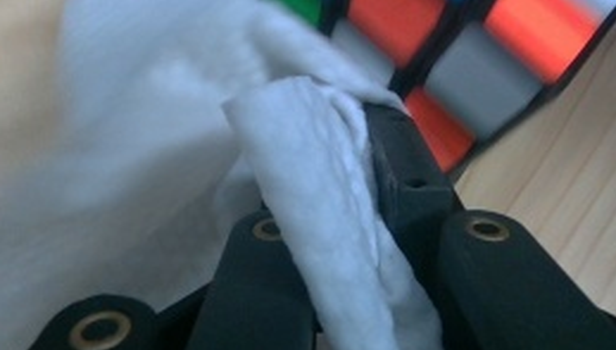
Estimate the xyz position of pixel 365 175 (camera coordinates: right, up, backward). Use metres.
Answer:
(0.009, 0.000, -0.085)

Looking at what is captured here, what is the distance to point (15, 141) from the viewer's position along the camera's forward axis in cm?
10.6

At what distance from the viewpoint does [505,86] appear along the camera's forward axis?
0.275 feet

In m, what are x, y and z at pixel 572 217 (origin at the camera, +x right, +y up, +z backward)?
(0.069, -0.011, -0.136)

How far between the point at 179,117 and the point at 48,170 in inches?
1.25

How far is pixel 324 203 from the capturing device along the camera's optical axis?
66 millimetres

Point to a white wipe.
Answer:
(155,82)

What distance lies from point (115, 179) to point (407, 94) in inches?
2.18

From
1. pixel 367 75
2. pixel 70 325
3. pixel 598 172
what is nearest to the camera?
pixel 70 325

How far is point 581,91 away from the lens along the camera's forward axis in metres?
0.16

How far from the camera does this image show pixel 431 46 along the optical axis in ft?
0.30

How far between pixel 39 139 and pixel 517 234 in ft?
0.31

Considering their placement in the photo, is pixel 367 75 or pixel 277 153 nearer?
pixel 277 153

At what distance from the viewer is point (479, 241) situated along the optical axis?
0.236 feet

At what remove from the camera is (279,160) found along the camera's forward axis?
0.06 m

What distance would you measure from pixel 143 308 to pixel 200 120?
0.04 m

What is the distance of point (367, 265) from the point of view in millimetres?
71

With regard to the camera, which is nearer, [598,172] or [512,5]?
[512,5]
